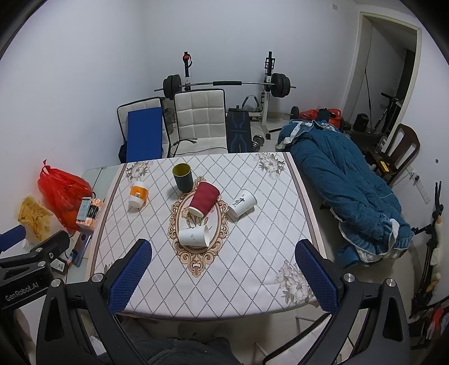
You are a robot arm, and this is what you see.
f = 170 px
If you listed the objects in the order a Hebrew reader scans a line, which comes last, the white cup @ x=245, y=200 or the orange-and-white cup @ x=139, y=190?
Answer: the orange-and-white cup
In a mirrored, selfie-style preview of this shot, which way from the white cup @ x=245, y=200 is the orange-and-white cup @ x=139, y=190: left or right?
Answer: right
